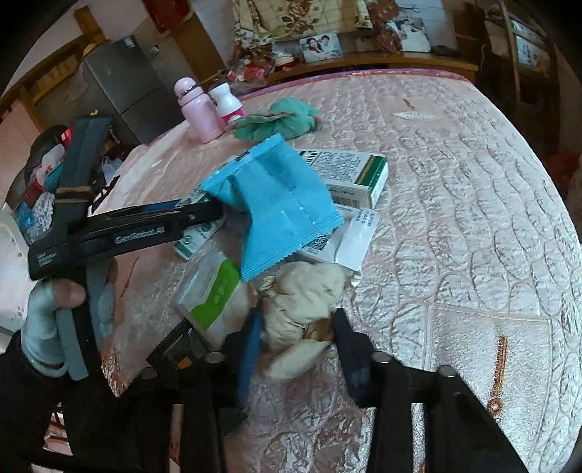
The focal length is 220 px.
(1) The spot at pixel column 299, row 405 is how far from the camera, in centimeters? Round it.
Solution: The camera is 11 centimeters from the spot at pixel column 299, row 405.
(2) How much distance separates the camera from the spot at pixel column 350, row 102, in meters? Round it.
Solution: The spot at pixel column 350, row 102 sits about 0.32 meters away.
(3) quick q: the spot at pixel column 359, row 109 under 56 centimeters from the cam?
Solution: yep
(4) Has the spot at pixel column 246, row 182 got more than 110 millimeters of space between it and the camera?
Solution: yep
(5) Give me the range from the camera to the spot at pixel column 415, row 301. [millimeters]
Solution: About 118 millimeters from the camera.
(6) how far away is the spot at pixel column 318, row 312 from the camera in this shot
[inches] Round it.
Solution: Estimated at 4 inches.
